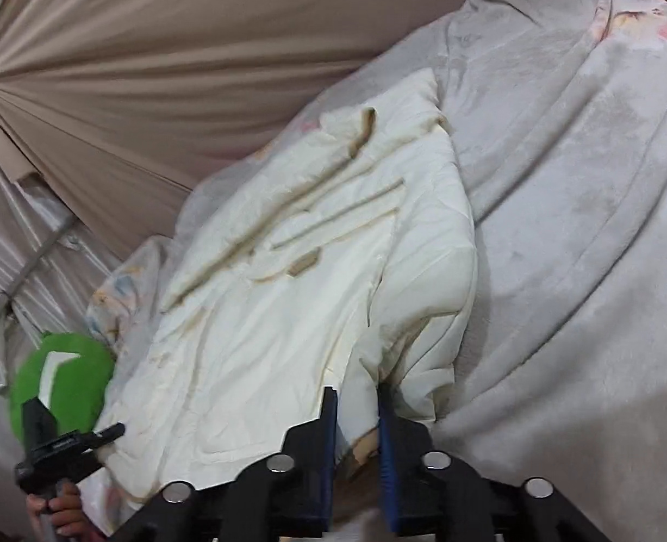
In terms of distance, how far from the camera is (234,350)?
245mm

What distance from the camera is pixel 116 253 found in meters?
1.02

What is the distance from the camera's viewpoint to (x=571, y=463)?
3.02 inches

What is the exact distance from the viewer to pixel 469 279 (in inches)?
4.88

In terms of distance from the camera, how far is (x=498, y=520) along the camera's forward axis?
55 millimetres

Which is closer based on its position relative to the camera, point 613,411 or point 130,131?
point 613,411

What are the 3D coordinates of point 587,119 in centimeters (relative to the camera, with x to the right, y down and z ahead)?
(17.9, -11.9, 17.6)

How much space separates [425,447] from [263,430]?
0.351 ft

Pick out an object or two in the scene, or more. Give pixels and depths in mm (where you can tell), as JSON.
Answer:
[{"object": "jacket", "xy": [297, 276], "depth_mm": 251}, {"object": "green cushion", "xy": [63, 374]}]

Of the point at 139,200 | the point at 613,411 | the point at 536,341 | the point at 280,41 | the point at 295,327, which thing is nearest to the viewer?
the point at 613,411

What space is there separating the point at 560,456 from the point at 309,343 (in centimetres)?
13.5

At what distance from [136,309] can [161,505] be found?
97.0 centimetres

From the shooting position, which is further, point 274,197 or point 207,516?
point 274,197

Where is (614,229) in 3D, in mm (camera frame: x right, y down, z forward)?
(132, -25, 119)

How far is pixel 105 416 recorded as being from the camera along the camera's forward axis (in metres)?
0.53

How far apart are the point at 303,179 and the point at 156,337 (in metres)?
0.36

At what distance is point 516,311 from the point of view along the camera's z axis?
132mm

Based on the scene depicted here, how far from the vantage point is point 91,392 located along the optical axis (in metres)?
0.64
